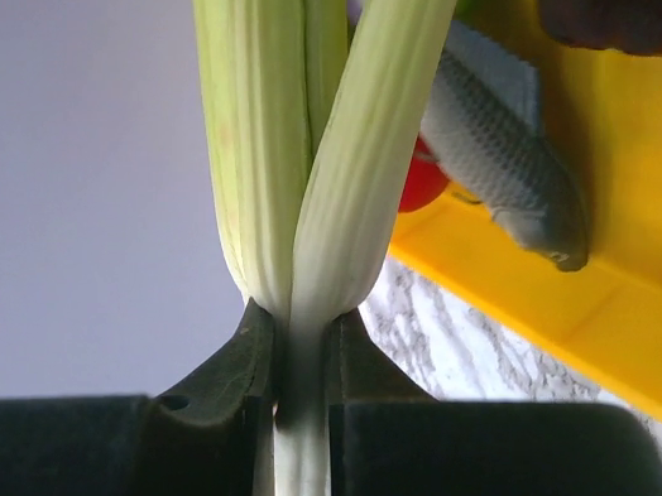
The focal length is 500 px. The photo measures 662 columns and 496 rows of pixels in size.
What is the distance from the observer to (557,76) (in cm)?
23.6

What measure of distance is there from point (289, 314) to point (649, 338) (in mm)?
191

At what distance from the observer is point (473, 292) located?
0.276 meters

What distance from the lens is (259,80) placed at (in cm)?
10.7

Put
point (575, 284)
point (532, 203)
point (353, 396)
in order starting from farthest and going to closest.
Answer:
point (575, 284) > point (532, 203) > point (353, 396)

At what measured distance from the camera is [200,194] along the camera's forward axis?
0.565 meters

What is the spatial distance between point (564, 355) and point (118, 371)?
0.506 m

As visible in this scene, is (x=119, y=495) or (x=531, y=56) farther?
(x=531, y=56)

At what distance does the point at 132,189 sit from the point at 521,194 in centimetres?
41.7

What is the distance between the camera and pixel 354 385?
0.273 feet

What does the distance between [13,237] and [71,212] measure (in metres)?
0.056

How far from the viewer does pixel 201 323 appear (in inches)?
24.43

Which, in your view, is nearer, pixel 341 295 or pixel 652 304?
pixel 341 295

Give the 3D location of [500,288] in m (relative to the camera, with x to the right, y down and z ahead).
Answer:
(0.094, 0.022, 0.273)

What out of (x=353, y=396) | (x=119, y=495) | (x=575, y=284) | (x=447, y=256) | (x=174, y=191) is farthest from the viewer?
(x=174, y=191)

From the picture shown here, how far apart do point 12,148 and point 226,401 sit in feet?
1.575

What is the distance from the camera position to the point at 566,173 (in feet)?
0.756

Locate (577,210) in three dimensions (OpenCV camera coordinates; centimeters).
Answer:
(11.8, -1.8, 23.6)

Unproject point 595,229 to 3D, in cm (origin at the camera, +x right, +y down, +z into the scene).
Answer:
(14.0, -1.0, 26.0)

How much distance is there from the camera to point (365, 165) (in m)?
0.106

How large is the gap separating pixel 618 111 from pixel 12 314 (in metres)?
0.543

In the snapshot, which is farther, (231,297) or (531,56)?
(231,297)

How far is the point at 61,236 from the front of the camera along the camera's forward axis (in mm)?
498
